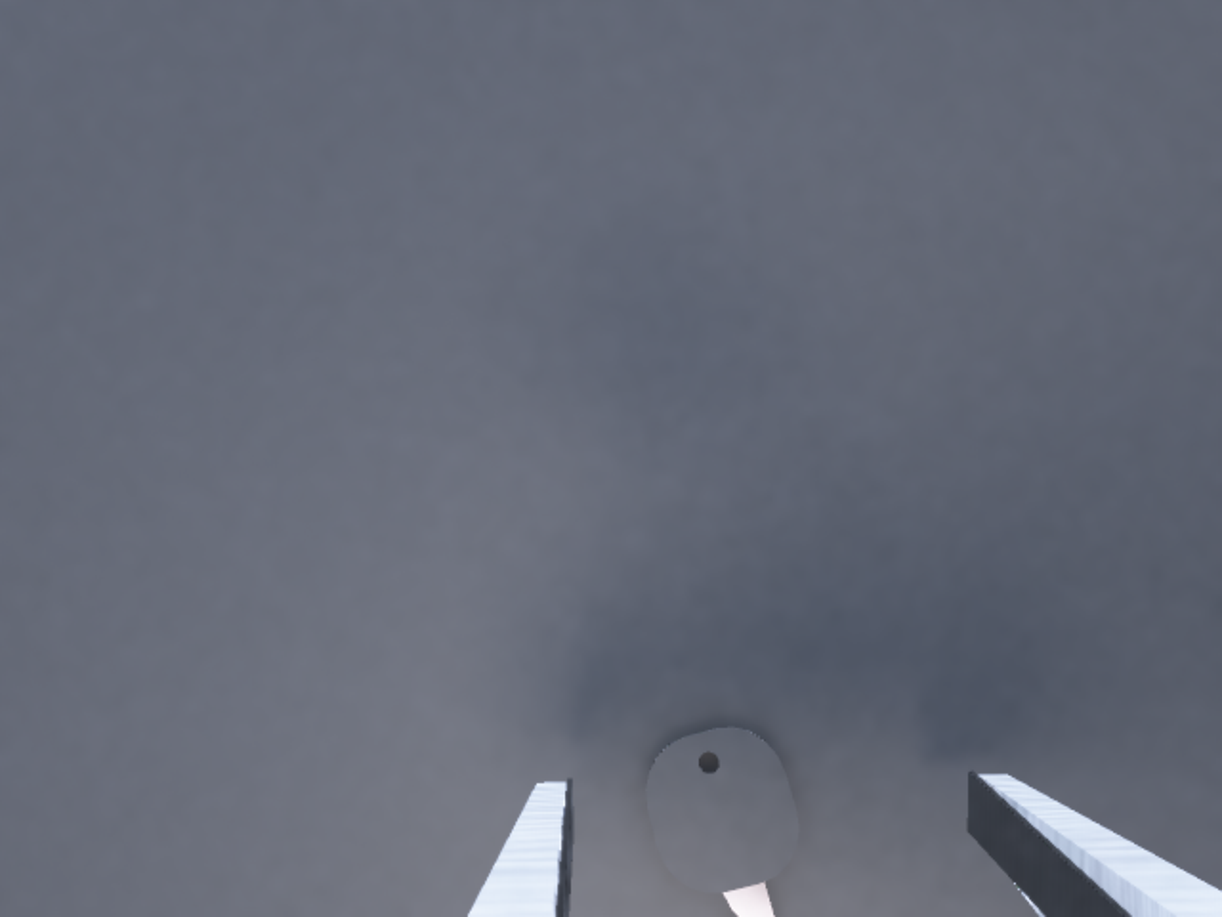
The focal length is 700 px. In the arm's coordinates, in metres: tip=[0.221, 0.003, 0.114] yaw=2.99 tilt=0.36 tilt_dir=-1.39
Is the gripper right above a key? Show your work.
Key: at (724, 816)
Going straight down, the gripper lands at: (760, 786)
Gap right in the picture ≈ -0.006 m
Gap up in the picture ≈ -0.005 m
Picture right, in the arm's axes = (cos(yaw), sin(yaw)) = (cos(2.99), sin(2.99)) = (-0.989, 0.151)
Picture up, in the arm's axes = (-sin(yaw), cos(yaw)) = (-0.151, -0.989)
Move = gap right × picture right + gap up × picture up = -0.006 × (-0.989, 0.151) + (-0.005) × (-0.151, -0.989) = (0.007, 0.004) m
Target = tip + move = (0.221, 0.003) + (0.007, 0.004) = (0.228, 0.007) m
Length of the move = √(0.007² + 0.004²) = 0.008 m
Lined up (within 0.02 m)? 0.008 < 0.02, so yes
